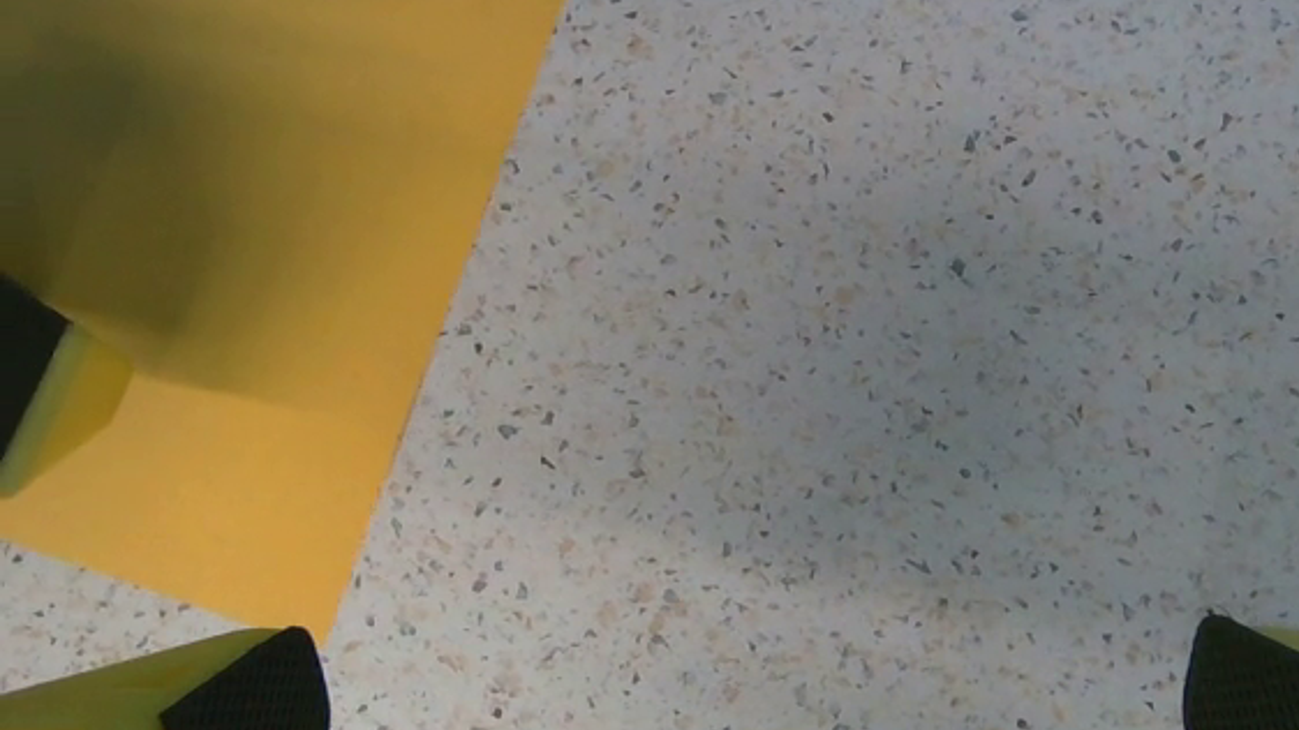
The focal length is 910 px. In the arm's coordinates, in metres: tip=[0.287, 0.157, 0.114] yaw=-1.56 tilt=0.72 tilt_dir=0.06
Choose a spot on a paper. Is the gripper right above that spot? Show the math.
Paper: pixel (273, 35)
Going straight down, the gripper lands at: (776, 624)
Gap right in the image: about -0.129 m
Gap up in the image: about 0.147 m
Image right, in the arm's axes = (cos(yaw), sin(yaw)) = (cos(-1.56), sin(-1.56)) = (0.011, -1.000)
Image up, in the arm's axes = (-sin(yaw), cos(yaw)) = (1.000, 0.011)
Move = gap right * image right + gap up * image up = -0.129 * (0.011, -1.000) + 0.147 * (1.000, 0.011) = (0.146, 0.131) m
New position = tip + move = (0.287, 0.157) + (0.146, 0.131) = (0.433, 0.288) m
Distance to move = sqrt(0.146^2 + 0.131^2) = 0.196 m
Lined up (within 0.02 m)? 0.196 >= 0.02, so no
